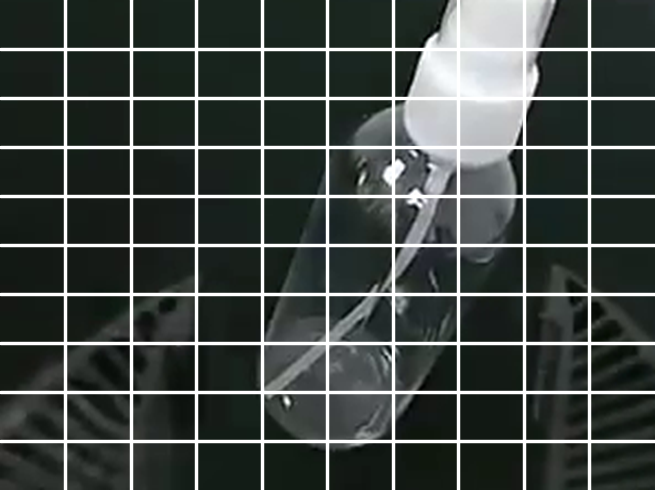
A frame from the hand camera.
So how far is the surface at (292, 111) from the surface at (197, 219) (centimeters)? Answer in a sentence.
The surface at (197, 219) lies at a distance from the surface at (292, 111) of about 5.1 cm.
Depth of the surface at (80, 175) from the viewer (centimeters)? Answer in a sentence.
The range from the camera to the surface at (80, 175) is 27.8 cm.
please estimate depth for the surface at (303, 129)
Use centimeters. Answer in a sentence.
The estimated depth of the surface at (303, 129) from the camera is 30.6 cm.
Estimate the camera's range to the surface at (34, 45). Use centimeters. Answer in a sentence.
Along the camera's viewing axis, the surface at (34, 45) is 29.9 cm out.
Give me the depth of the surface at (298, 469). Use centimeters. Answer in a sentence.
The range from the camera to the surface at (298, 469) is 25.1 cm.
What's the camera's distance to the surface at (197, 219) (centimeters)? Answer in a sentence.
The camera's distance to the surface at (197, 219) comes out to 28.0 cm.
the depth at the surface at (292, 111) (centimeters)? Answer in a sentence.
The surface at (292, 111) appears at a camera distance of 30.9 cm.
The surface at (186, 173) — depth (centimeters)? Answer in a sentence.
Measured from the camera, the surface at (186, 173) is 28.6 cm away.
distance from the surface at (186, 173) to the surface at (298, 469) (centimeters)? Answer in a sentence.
The distance of the surface at (186, 173) from the surface at (298, 469) is about 8.9 cm.
